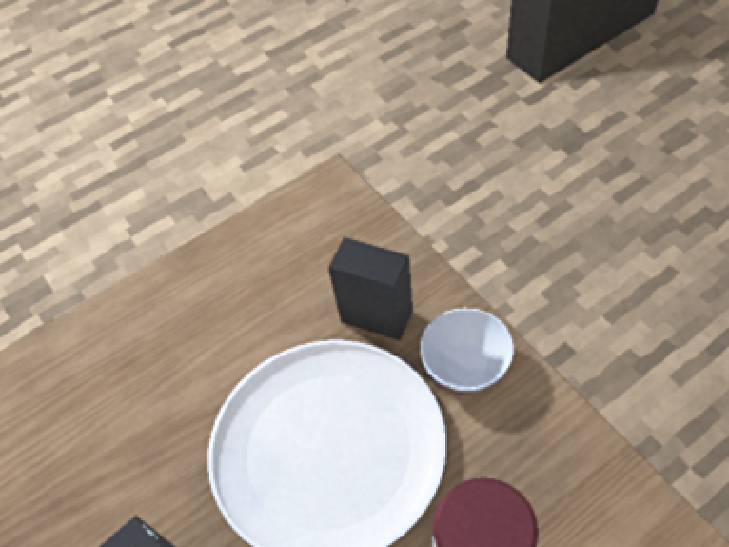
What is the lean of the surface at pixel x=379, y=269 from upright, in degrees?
Approximately 89 degrees.
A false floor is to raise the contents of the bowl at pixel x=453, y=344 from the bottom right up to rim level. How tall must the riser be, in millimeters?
Approximately 31 mm.
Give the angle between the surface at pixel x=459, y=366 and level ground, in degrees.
Approximately 1 degree.
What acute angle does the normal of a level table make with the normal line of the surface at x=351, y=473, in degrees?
Approximately 0 degrees.
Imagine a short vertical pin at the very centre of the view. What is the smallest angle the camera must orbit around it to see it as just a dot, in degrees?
Approximately 35 degrees.
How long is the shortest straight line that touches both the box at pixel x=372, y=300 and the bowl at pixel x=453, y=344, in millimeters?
Approximately 26 mm.
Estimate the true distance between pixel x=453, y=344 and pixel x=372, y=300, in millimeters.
Approximately 96 mm.
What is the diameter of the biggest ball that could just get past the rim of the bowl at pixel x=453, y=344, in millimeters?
Approximately 82 mm.
